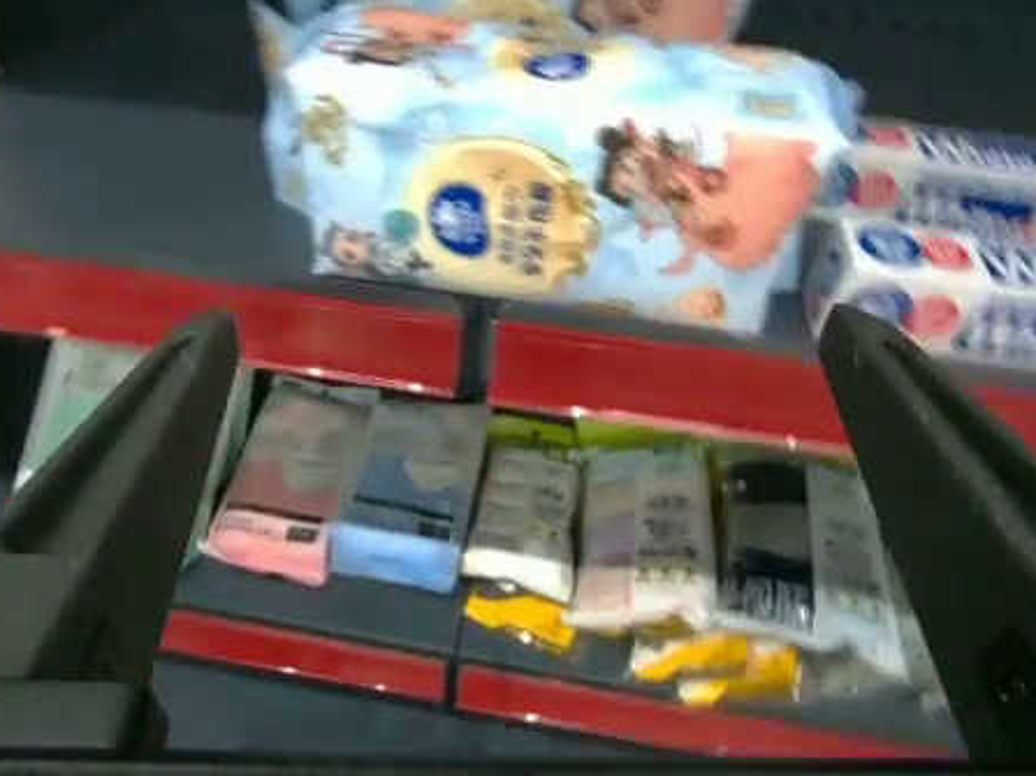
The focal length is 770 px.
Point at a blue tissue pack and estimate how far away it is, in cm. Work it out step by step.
Pixel: (404, 517)
Edge pixels: (360, 480), (471, 503)
Size in pixels = sqrt((471 - 360)^2 + (503 - 480)^2) = 113 px
True size ≈ 10.9 cm
Distance = focal length * true size / size in pixels = 770 * 10.9 / 113 = 74.3 cm
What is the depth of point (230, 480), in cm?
74.9
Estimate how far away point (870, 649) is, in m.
0.58
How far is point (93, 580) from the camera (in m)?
0.08
